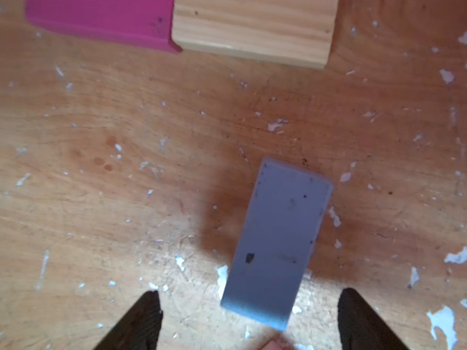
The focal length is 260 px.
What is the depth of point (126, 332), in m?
0.07
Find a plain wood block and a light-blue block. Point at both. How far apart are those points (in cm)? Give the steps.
Plain wood block: pixel (250, 9), depth ≈ 9.7 cm
Light-blue block: pixel (291, 193), depth ≈ 10.1 cm
Gap across the image ≈ 6.6 cm
Depth gap = 10.1 − 9.7 = 0.4 cm
Distance = √(gap across the image² + depth gap²) = √(6.6² + 0.4²) = 6.6 cm
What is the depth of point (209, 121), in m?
0.12
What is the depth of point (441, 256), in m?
0.11
